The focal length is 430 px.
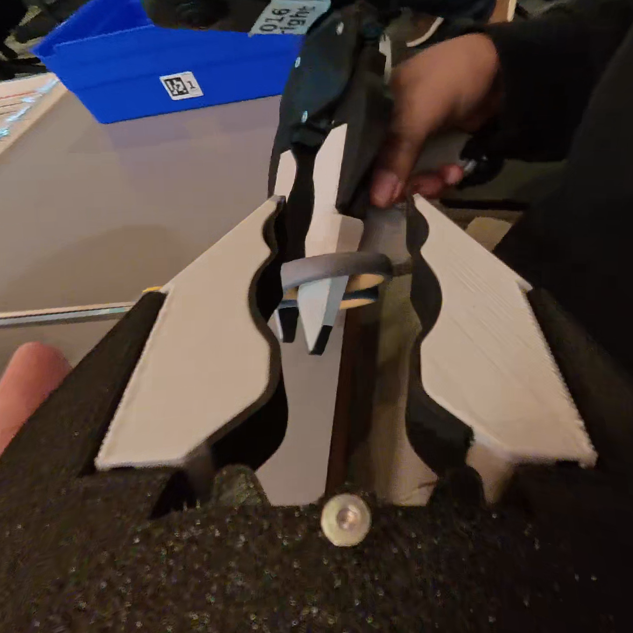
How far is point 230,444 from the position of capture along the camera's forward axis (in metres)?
0.07

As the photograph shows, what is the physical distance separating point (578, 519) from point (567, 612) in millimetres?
13

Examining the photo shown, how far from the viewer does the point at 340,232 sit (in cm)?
17.8

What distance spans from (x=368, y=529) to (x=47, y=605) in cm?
3.4

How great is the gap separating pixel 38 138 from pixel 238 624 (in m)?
0.67

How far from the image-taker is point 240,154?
0.41m

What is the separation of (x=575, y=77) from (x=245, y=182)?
0.894ft

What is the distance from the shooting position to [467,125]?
228 mm

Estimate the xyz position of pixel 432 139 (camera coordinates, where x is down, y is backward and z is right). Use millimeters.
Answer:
(-100, -222, 65)

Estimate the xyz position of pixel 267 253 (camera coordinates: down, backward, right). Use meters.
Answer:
(-0.017, -0.104, -0.011)

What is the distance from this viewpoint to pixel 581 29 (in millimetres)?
220

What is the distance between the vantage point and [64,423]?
0.242 feet

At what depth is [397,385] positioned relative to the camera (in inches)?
10.29

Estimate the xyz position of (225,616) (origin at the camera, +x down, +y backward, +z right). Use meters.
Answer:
(0.029, -0.051, -0.009)

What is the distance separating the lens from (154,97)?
19.09 inches

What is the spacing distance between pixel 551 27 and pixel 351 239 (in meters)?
0.19

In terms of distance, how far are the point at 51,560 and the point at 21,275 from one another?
1.342ft

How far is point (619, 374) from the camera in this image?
0.07 metres
